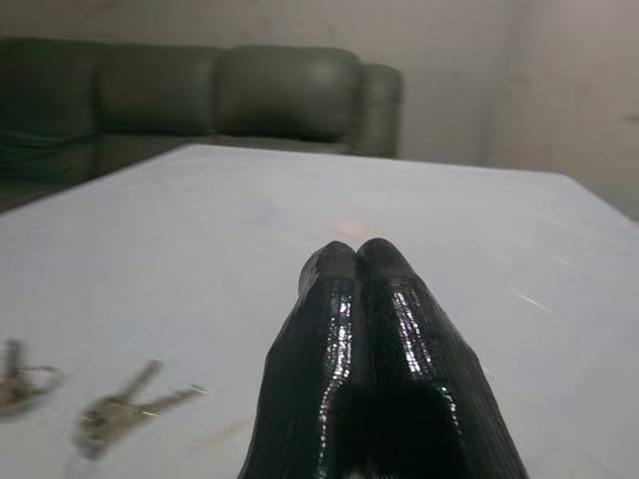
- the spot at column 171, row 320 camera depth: 28.6 cm
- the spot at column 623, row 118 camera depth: 81.6 cm
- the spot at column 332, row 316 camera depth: 6.6 cm
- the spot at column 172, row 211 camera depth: 49.3 cm
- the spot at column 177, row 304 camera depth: 30.5 cm
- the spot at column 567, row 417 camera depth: 22.2 cm
